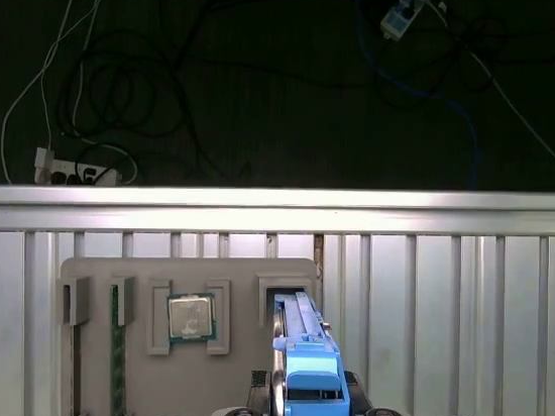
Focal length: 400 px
From the lens, the processor chip is about 31.0 cm away.
For the processor chip, the width is 3.4 cm.
